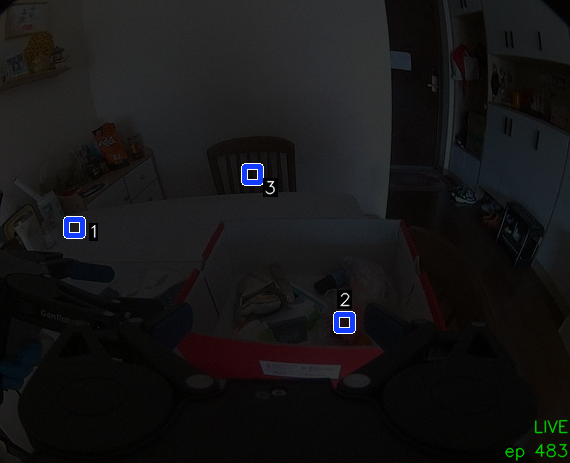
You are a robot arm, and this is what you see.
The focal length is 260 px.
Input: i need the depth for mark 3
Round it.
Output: 50 in
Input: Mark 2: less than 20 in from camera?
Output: yes
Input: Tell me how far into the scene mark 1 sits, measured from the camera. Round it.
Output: 28 in
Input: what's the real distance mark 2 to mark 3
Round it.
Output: 43 in
